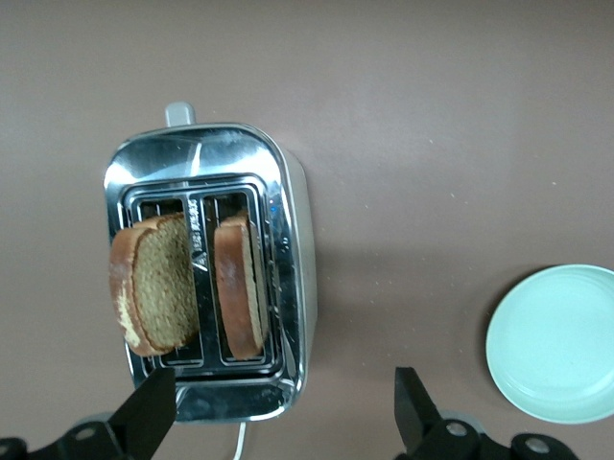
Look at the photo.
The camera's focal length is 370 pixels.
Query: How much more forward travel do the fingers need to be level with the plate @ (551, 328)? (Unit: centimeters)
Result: About 29.0 centimeters, forward only.
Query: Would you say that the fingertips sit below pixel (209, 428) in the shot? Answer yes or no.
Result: No.
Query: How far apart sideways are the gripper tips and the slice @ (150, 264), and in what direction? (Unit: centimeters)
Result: Roughly 10.7 centimeters to the left.
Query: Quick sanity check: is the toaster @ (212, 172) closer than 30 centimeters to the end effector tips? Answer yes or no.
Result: Yes.
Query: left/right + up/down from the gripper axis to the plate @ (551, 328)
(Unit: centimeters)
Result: Shift 31.0 centimeters to the right and 8.1 centimeters down.
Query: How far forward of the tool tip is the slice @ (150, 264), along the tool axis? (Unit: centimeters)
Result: Around 11.0 centimeters to go.
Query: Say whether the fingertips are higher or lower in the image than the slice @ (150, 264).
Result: The fingertips are lower in the image.
